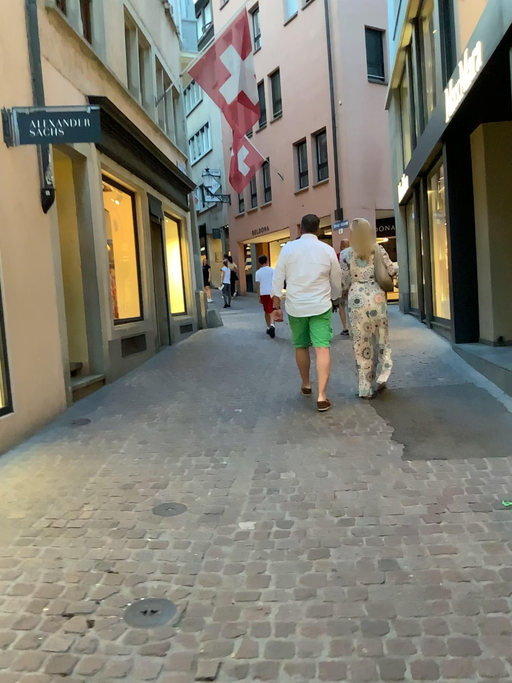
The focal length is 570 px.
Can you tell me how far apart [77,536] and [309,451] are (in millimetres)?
1744

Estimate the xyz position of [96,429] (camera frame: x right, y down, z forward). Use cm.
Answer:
(-140, 84, 498)

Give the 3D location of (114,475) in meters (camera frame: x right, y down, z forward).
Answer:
(-0.95, 0.95, 3.82)

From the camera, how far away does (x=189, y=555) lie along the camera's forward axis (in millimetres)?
2686

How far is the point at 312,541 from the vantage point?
107 inches

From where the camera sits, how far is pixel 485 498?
2.97m

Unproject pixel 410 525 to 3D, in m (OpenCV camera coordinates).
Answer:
(0.76, 0.93, 2.76)

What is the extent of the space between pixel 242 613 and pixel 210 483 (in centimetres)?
140

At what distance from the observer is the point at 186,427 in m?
4.91

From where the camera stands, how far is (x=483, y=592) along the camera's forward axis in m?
2.17

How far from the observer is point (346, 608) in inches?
85.1

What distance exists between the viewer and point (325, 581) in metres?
2.36

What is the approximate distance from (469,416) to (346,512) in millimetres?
1899

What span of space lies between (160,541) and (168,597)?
50 cm

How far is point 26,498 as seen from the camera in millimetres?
3494

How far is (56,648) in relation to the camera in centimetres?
205
